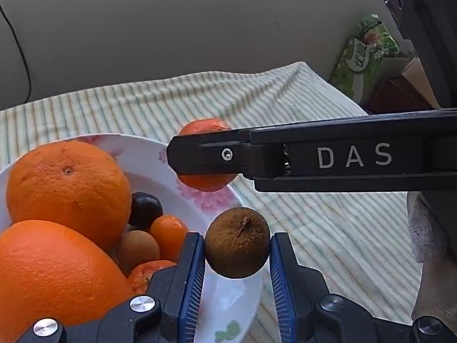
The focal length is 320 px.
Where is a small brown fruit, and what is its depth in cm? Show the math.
Location: (239, 233)
Edges: (237, 207), (237, 278)
Size in the image = 278 - 207 = 71 px
Real size ≈ 2.6 cm
Distance from the camera = focal length × real size / size in the image = 320 × 2.6 / 71 = 11.7 cm
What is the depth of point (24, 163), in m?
0.146
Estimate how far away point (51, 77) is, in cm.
44.2
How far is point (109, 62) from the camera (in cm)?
49.0
